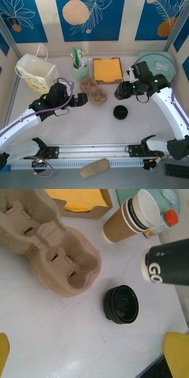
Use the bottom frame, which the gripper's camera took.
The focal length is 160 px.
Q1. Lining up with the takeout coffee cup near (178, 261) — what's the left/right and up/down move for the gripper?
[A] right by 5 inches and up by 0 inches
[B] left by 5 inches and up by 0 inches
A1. A

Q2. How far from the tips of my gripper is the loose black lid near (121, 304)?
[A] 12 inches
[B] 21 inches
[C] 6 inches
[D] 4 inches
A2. A

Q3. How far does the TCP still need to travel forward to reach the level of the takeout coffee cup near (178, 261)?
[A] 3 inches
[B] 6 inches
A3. B

